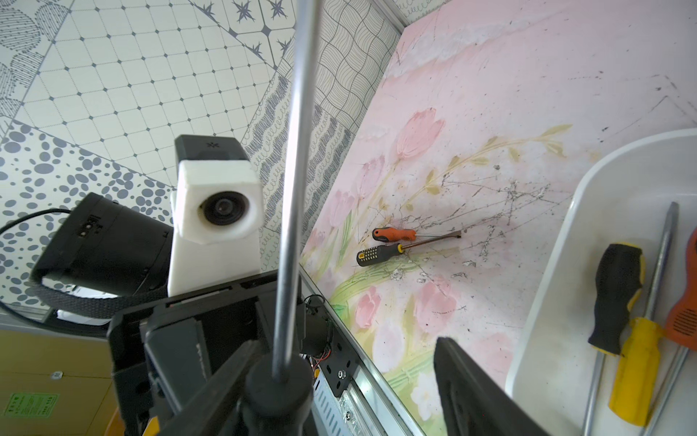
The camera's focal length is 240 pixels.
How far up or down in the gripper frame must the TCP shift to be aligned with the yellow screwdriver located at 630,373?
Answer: Looks like 8.9 cm down.
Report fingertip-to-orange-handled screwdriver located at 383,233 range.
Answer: The fingertips are 34.1 cm from the orange-handled screwdriver located at 383,233.
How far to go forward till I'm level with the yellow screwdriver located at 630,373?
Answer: Approx. 4.9 cm.
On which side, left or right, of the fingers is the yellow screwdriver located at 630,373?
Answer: Right, as far as I can tell.
